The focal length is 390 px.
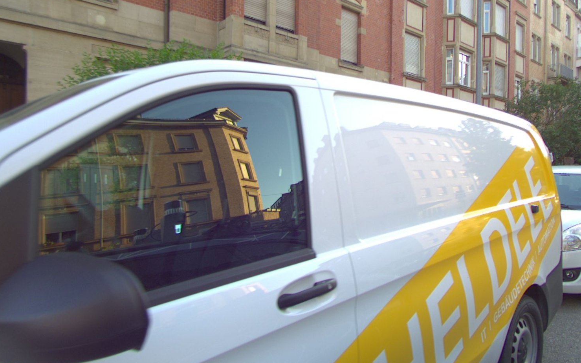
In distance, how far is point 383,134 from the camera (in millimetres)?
1682

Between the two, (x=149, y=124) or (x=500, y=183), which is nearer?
(x=149, y=124)

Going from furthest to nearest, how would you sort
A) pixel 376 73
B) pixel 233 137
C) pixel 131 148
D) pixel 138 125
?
pixel 376 73, pixel 233 137, pixel 138 125, pixel 131 148

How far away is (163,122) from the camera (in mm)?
1127

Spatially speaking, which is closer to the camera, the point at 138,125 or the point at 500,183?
the point at 138,125

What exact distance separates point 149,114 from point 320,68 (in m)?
0.71

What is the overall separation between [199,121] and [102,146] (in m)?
0.28

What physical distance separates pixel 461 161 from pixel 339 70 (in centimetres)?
71

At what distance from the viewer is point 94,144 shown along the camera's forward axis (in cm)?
101

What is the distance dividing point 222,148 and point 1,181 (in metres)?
1.55

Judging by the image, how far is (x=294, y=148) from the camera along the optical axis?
1340 millimetres

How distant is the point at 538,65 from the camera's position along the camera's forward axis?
28.3 meters

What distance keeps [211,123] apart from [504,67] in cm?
2713

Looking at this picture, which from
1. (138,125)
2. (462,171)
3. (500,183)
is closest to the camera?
(138,125)

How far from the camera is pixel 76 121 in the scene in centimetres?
102

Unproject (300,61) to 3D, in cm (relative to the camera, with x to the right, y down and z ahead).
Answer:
(4, -43, 143)

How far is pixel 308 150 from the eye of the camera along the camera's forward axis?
1.36m

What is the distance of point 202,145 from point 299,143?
1.09 ft

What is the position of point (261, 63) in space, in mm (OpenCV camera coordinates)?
(-111, -437, 1481)

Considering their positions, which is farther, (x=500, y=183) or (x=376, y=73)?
(x=500, y=183)

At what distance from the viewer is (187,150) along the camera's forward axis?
1110mm

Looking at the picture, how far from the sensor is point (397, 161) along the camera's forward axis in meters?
1.93

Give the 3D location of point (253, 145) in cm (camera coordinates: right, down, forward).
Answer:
(-12, -11, 126)
